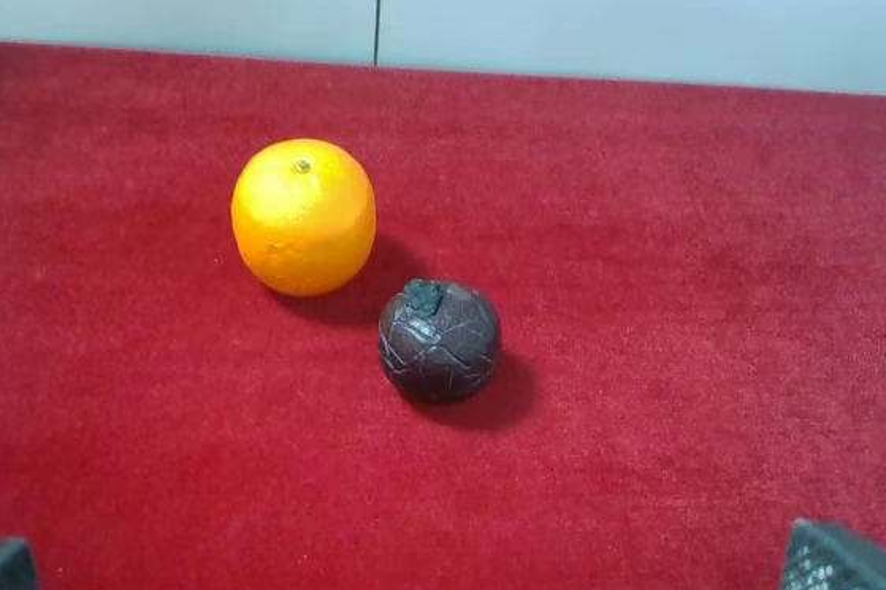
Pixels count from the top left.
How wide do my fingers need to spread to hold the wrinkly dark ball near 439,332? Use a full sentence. To fit around the wrinkly dark ball near 439,332, the fingers should spread 5.5 cm.
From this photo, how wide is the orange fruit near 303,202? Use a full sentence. The true width of the orange fruit near 303,202 is 7.1 cm.
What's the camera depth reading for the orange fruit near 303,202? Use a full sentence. In this image, the depth of the orange fruit near 303,202 is roughly 46.1 cm.
